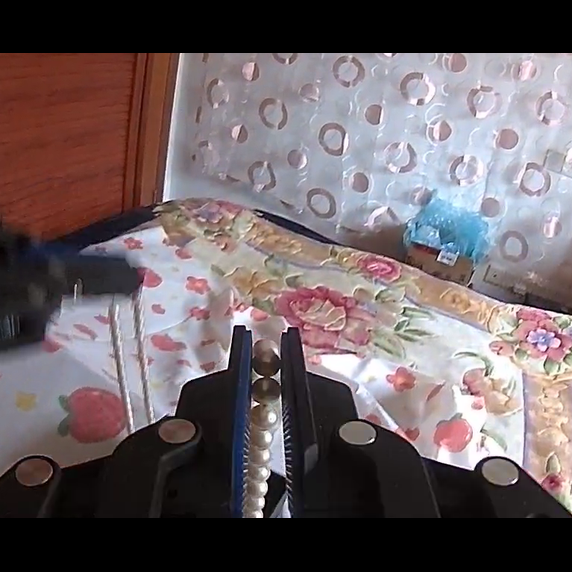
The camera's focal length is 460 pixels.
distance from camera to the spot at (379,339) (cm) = 114.3
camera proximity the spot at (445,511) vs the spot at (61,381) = spot at (445,511)
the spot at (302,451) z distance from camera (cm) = 8.1
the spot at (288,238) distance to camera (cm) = 151.7
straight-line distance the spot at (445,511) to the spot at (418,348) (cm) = 112.1
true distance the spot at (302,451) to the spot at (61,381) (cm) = 47.2
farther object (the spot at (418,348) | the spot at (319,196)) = spot at (319,196)
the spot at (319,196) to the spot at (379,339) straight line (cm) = 121.2
